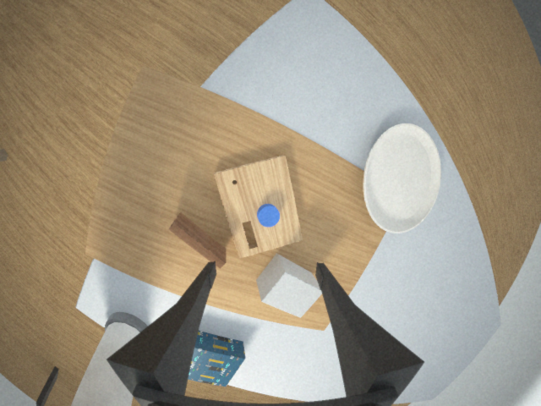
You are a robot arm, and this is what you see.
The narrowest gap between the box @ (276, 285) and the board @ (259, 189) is 14 millimetres.
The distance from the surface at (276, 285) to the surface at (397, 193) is 246 millimetres.
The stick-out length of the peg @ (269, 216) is 13 millimetres.
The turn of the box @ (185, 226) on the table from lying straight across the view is 44 deg.
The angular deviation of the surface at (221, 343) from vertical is 0 deg.
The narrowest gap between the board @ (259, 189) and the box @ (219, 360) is 168 millimetres.
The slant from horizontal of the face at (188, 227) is 89 deg.
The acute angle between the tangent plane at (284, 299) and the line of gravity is 90 deg.
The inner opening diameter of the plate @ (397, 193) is 177 millimetres.
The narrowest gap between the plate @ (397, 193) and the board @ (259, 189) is 104 millimetres.
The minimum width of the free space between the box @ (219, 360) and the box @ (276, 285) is 129 millimetres.
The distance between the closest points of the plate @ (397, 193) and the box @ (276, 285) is 127 millimetres.
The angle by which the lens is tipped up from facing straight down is 18 deg.
